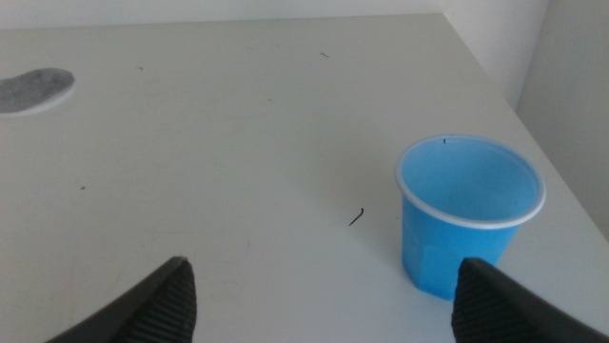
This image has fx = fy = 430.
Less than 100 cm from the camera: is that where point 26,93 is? Yes
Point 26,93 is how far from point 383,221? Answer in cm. 38.4 cm
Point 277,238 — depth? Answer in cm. 28.8 cm
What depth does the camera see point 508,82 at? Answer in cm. 66.8 cm
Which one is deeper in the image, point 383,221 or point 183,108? Point 183,108
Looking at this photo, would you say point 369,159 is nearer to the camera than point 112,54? Yes
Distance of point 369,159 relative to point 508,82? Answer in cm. 43.6 cm
